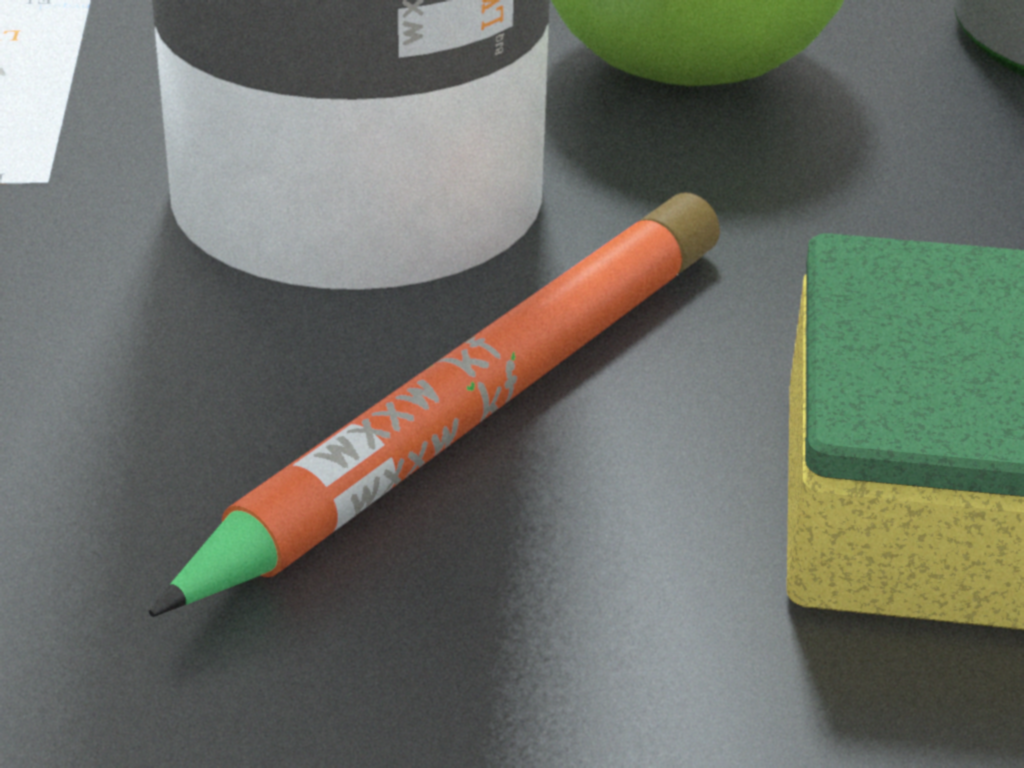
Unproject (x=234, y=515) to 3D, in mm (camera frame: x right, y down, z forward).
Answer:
(-42, 20, 291)

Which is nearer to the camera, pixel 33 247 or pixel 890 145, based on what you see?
pixel 33 247

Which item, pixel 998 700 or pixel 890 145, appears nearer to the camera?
pixel 998 700

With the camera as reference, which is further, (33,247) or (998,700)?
(33,247)

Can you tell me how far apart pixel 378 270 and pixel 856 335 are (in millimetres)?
103

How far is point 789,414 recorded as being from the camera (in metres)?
0.33

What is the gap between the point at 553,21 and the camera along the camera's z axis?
0.46 metres

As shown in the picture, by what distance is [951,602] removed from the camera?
0.29 meters

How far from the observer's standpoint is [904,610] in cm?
28.9

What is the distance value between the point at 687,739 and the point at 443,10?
13.7 cm

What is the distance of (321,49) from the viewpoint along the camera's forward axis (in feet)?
1.10

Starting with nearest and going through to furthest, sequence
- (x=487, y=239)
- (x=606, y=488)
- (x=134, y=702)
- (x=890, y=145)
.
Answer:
(x=134, y=702) < (x=606, y=488) < (x=487, y=239) < (x=890, y=145)

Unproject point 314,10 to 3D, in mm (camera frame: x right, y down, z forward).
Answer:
(-34, -64, 330)

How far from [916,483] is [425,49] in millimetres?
121

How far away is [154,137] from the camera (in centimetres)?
40.9

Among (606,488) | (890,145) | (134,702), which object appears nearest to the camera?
(134,702)

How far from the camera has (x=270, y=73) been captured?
33.9cm

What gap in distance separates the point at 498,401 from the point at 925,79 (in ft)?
0.55

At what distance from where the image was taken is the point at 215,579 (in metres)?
0.28

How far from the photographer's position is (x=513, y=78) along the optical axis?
13.99 inches

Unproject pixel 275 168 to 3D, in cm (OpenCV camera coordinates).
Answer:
(-4.3, -3.9, 35.0)

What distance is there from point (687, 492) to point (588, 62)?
15.8 cm

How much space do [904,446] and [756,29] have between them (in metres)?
0.15
